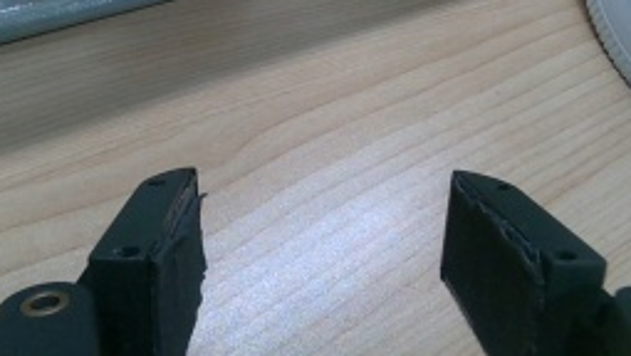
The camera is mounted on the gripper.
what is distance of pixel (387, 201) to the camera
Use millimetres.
183 millimetres
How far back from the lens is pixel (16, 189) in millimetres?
152 millimetres
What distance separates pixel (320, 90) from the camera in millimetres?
205 millimetres
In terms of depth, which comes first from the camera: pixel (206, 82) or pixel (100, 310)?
pixel (100, 310)
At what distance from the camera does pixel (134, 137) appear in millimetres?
173 millimetres
